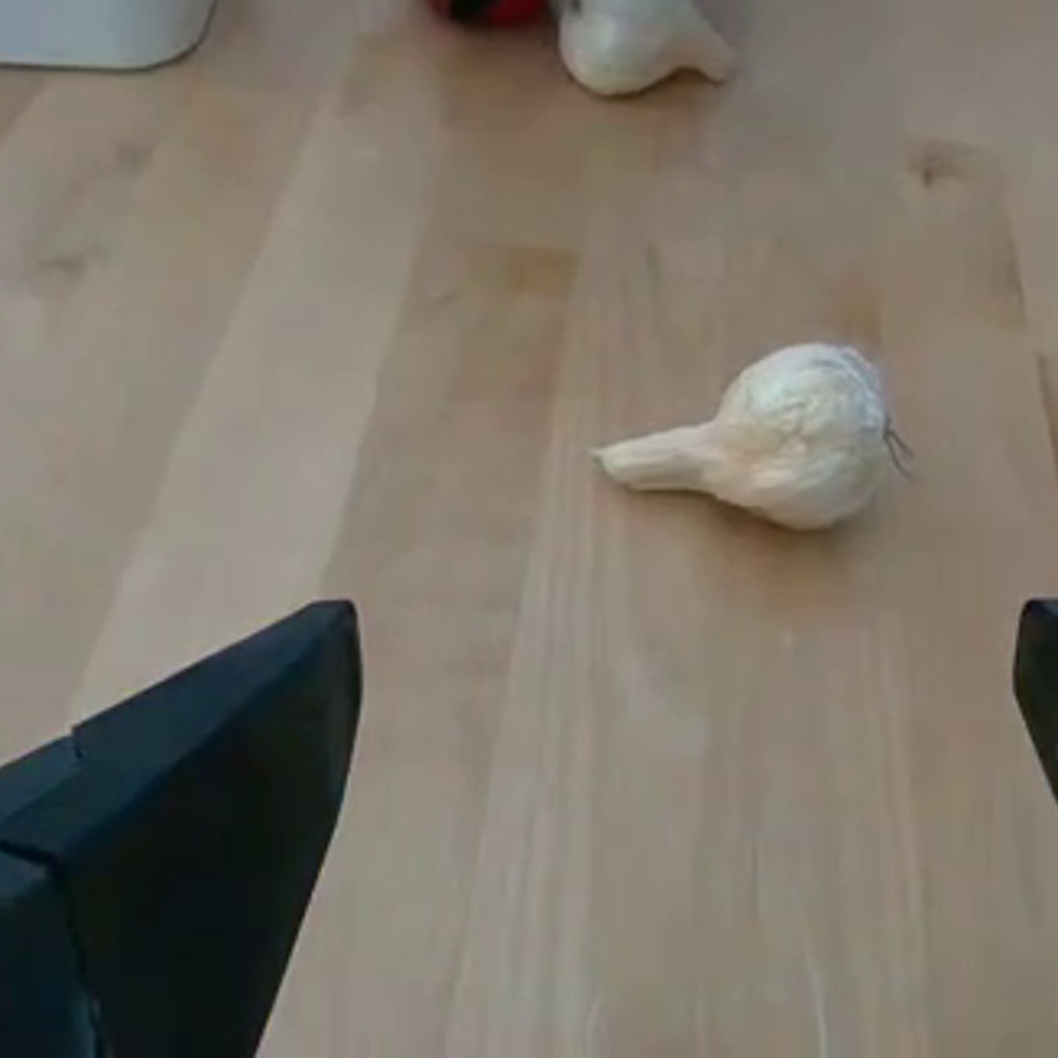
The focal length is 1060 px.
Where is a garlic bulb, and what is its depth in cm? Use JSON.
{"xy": [783, 433], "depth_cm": 24.4}
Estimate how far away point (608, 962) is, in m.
0.21
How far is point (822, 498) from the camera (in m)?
0.25
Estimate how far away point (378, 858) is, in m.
0.22
